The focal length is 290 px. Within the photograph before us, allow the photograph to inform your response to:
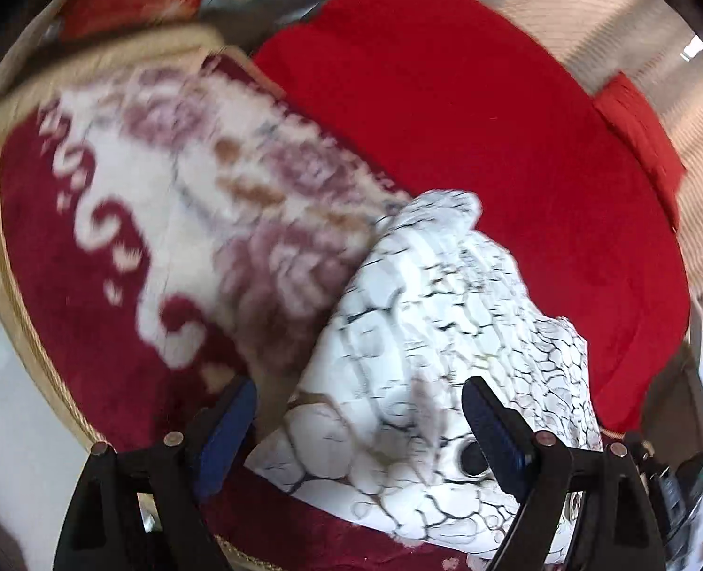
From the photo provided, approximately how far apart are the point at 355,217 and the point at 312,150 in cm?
12.0

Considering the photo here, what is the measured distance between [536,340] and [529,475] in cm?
26.6

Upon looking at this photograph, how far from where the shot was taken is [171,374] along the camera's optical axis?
0.127 m

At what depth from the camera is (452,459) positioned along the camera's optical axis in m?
0.125

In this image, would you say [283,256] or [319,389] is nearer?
[319,389]

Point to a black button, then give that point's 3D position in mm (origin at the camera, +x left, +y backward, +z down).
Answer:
[471, 461], at (-67, -130, 98)

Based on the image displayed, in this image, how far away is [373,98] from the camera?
45.8 cm

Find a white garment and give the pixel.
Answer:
[429,316]

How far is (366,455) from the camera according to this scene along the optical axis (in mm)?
114

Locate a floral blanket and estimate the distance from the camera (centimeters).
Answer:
[170, 189], 18.1 centimeters

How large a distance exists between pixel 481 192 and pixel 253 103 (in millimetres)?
401

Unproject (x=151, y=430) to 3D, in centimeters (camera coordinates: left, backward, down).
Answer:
(10.1, -10.6, 7.1)

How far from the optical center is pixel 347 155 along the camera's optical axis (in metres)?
0.370

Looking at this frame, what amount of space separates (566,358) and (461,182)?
1.108 feet

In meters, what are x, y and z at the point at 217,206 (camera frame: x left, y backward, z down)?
(0.101, -0.197, -0.060)

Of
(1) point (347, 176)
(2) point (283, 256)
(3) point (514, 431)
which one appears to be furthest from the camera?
(1) point (347, 176)

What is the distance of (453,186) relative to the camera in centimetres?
46.3

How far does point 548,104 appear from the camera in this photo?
1.420 feet

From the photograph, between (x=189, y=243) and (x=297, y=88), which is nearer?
(x=189, y=243)

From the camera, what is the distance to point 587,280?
46.3 cm
